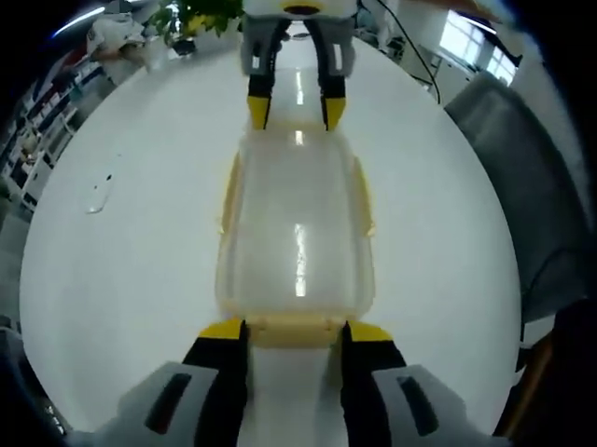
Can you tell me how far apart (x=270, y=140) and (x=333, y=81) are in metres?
0.084

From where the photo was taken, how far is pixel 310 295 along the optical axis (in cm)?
11.9

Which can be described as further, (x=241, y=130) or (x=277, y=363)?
(x=241, y=130)

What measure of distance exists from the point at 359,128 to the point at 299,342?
0.223 meters

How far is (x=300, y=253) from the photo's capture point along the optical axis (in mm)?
133

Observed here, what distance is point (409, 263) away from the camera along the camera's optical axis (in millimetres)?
136

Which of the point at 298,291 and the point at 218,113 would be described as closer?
the point at 298,291

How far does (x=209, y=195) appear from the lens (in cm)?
15.8

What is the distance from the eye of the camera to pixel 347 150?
0.589ft

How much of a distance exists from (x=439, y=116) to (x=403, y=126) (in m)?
0.133

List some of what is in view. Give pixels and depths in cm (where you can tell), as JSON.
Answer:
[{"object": "grey chair", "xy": [522, 168]}, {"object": "white table", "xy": [121, 279]}, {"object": "green plant", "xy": [201, 17]}, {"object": "yellow end latch", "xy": [294, 328], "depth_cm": 10.5}, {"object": "clear plastic food container", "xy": [297, 233]}]

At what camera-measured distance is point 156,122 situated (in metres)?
0.218

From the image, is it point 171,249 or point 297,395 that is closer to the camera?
point 297,395

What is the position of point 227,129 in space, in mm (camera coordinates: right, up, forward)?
(-78, 116, 195)

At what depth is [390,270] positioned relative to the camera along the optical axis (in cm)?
13.4

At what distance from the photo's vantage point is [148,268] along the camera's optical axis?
13.1 cm

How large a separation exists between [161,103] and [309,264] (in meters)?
0.387

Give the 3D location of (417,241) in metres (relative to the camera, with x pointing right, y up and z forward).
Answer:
(0.103, -0.009, 0.144)
